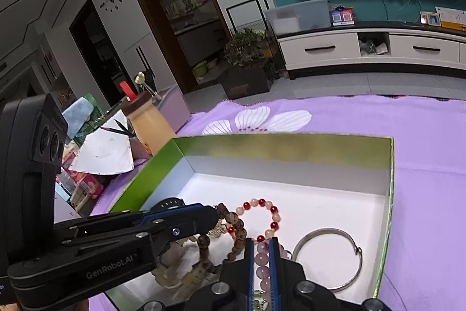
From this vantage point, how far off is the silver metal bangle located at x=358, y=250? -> ~0.170 metres.
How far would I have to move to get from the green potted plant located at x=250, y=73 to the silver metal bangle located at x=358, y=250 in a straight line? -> ~1.662 metres.
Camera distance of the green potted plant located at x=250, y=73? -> ~1.536 metres.
